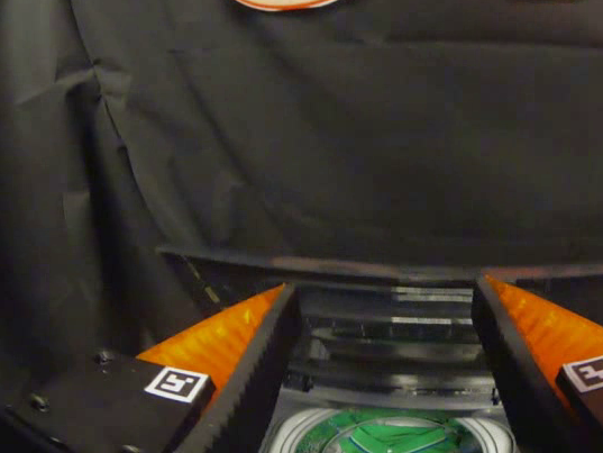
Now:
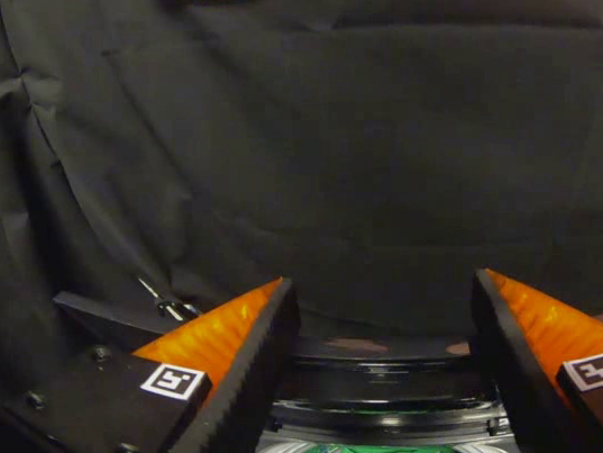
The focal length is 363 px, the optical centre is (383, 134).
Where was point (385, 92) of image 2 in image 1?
[427, 99]
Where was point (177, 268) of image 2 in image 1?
[224, 249]
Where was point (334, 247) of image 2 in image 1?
[372, 235]
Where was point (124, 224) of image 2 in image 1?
[177, 206]
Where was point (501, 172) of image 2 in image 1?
[524, 173]
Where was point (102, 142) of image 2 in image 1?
[165, 131]
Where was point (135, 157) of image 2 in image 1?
[195, 147]
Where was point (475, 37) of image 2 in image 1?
[506, 55]
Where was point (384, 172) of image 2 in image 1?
[422, 169]
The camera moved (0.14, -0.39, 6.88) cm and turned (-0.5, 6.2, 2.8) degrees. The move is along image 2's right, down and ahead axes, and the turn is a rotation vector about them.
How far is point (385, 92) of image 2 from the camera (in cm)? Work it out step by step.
Match in image 1: (427, 99)
Lens distortion: too large to triangulate
Depth ≈ 40.7 cm
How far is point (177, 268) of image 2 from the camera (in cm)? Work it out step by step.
Match in image 1: (224, 249)
Lens distortion: too large to triangulate
Depth ≈ 58.8 cm
